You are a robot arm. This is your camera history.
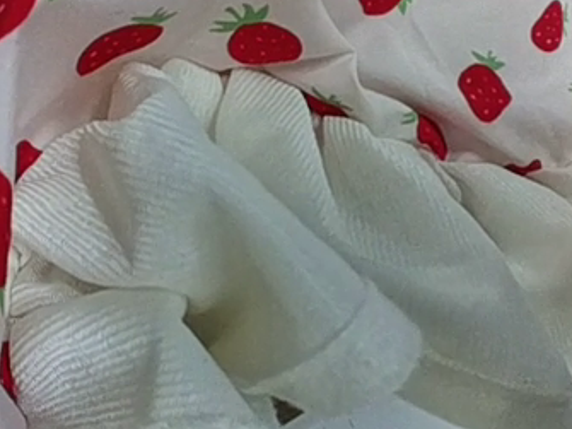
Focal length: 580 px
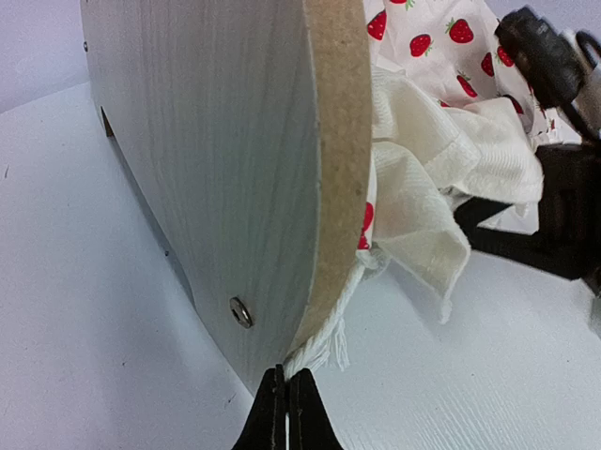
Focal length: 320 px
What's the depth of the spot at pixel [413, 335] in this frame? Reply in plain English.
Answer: Its depth is about 21 centimeters.
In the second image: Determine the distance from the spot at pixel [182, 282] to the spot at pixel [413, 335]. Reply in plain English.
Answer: ~17 centimeters
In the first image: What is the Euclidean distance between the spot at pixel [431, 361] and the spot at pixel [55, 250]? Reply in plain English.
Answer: 7 centimeters
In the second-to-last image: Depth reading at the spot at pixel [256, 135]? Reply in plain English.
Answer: It's 12 centimeters away.
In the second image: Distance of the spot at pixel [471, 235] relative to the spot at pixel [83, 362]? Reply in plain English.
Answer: Around 26 centimeters, point to point.
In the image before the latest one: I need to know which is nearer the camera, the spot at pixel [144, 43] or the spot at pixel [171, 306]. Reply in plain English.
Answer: Closer: the spot at pixel [171, 306]
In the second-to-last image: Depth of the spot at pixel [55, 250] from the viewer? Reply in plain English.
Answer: The camera is 8 centimeters from the spot at pixel [55, 250].
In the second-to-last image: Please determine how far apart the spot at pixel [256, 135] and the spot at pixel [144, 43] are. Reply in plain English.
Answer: Estimated: 3 centimeters.
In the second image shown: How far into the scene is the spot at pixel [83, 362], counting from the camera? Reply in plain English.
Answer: The depth is 17 centimeters.
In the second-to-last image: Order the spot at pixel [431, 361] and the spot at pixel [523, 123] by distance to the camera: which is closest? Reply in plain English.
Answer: The spot at pixel [431, 361] is closest.
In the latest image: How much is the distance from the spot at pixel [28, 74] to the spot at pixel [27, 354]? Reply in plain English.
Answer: Just about 45 centimeters.
